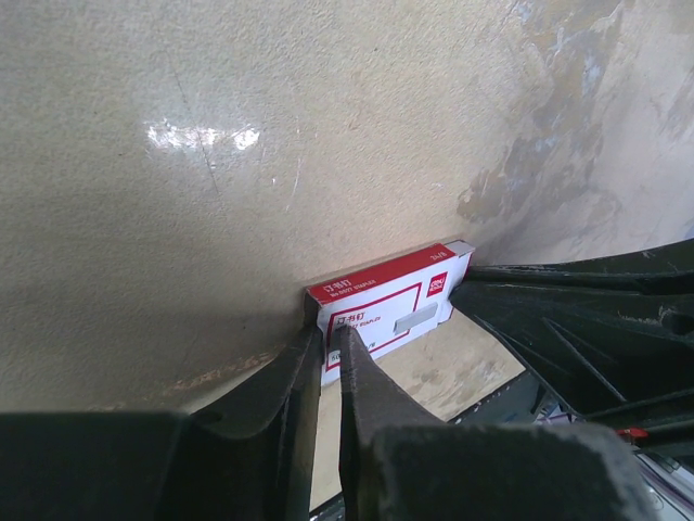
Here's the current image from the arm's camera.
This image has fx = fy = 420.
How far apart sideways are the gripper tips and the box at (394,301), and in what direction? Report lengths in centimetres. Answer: Right 2 centimetres.
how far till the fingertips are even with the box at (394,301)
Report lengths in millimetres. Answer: 14 millimetres.
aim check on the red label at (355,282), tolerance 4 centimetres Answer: Yes.
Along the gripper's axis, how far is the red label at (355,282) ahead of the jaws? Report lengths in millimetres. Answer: 11 millimetres.
